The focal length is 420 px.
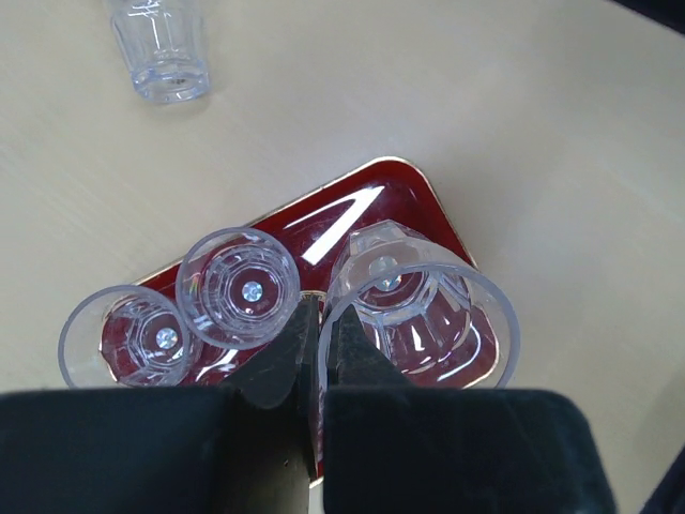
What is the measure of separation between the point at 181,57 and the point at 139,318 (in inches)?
6.63

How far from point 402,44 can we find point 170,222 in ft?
0.710

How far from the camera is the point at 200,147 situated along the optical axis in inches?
11.63

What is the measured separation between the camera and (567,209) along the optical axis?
1.032ft

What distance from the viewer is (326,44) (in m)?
0.311

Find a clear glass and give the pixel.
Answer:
(420, 310)

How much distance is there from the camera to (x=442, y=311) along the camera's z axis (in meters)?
0.174

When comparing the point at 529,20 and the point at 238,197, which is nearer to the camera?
the point at 238,197

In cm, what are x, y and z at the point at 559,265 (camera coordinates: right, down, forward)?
(15.9, 0.1, 31.0)

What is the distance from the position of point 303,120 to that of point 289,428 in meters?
0.272

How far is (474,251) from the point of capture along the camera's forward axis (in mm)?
305

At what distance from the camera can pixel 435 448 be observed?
3.1 cm

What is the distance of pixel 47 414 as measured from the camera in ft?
0.107

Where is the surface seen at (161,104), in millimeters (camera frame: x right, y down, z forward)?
(-131, -113, 296)

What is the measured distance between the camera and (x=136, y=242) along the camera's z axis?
285 mm

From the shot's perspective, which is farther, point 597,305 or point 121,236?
point 597,305

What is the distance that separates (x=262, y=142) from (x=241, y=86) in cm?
4.5
